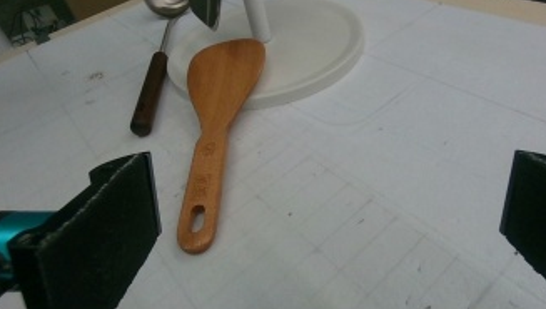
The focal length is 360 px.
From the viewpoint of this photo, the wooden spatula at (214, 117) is 12 inches away.
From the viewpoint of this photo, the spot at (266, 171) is 10 inches away.
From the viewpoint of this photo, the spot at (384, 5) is 16 inches away.
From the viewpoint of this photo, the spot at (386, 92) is 12 inches away.
